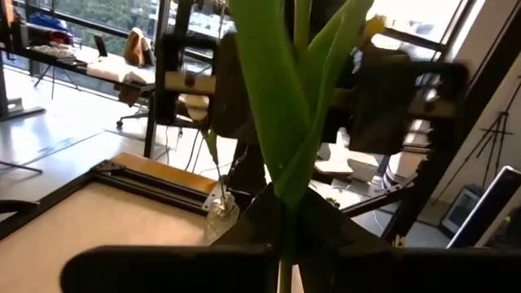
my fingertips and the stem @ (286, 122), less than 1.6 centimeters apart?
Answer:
no
